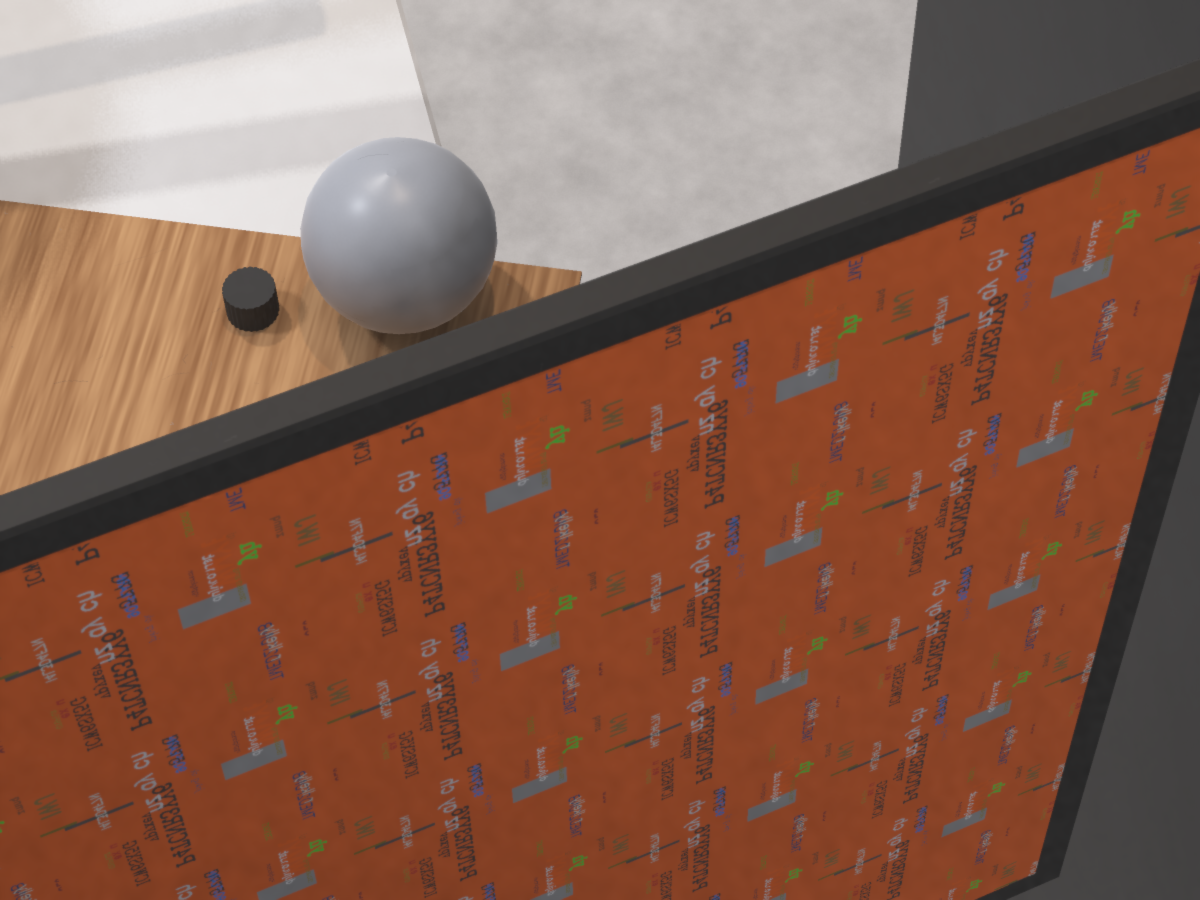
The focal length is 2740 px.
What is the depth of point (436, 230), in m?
0.882
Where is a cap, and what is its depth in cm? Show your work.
Position in the image: (250, 299)
Edges: (244, 267), (257, 330)
Apparent span = √((257 - 244)² + (330 - 267)²) = 64 px
Real span ≈ 2.2 cm
Distance from the camera = focal length · real span / apparent span = 2740 · 2.2 / 64 = 94.2 cm
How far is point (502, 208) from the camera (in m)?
2.169
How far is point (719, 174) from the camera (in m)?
2.185
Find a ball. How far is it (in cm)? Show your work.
Position in the image: (398, 235)
Edges: (398, 137), (398, 333)
Apparent span = 333 - 137 = 196 px
Real span ≈ 6.4 cm
Distance from the camera = focal length · real span / apparent span = 2740 · 6.4 / 196 = 89.5 cm
